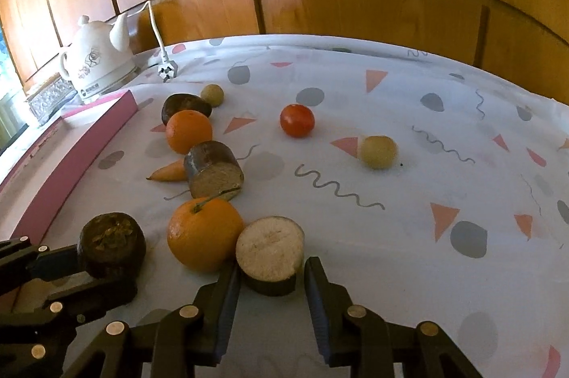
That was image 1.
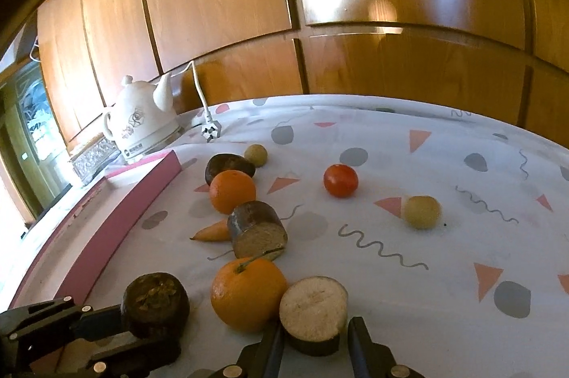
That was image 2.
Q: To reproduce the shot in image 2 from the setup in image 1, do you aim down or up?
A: up
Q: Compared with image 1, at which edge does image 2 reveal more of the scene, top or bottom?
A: top
